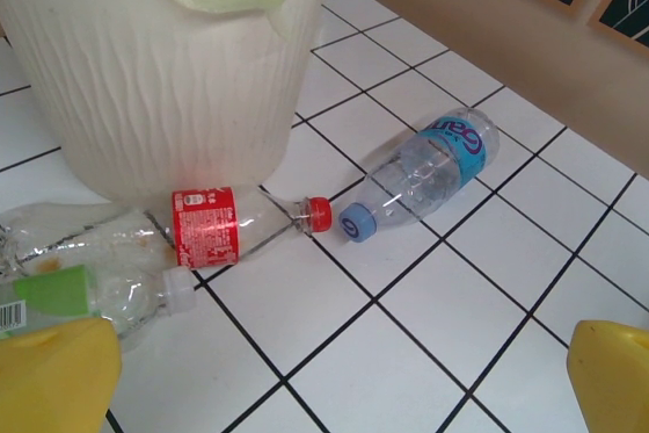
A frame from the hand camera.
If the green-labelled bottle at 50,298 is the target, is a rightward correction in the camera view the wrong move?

Yes.

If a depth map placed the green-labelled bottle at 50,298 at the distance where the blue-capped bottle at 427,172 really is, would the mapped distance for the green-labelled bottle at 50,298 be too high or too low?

Too high.

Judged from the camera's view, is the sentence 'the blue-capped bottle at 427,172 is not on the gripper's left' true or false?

True.

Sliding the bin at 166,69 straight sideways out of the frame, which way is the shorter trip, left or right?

Left.

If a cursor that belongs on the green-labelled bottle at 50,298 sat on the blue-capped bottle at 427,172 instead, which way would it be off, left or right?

Right.

